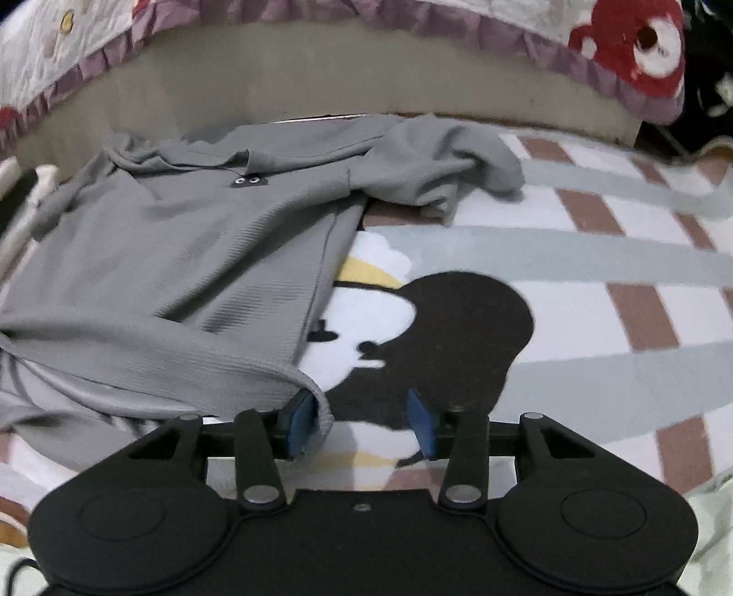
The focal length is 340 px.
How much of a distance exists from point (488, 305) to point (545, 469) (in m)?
0.18

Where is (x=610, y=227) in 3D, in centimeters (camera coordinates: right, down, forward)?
(25.7, -9.1, 27.4)

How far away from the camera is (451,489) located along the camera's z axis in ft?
0.20

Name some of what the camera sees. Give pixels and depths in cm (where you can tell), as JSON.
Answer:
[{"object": "blanket", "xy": [595, 256], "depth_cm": 25.2}, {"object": "frilled quilt", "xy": [320, 8]}]

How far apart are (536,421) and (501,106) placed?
460mm

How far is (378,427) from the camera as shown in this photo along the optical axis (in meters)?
0.19

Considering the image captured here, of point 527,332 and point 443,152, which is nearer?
point 527,332

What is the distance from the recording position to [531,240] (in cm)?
26.6

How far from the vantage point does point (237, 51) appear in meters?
0.32

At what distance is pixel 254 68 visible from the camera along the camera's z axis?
1.144 ft

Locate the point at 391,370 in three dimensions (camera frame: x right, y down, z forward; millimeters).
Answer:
(19, 34, 211)

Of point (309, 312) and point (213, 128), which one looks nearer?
point (309, 312)

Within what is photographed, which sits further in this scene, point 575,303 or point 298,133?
point 298,133

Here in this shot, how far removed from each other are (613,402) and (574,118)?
1.411 ft

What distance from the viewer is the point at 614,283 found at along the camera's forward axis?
23.5cm

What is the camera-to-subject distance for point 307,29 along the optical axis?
30.5cm

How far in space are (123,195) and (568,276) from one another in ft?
1.72

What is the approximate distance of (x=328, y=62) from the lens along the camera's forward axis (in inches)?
13.64
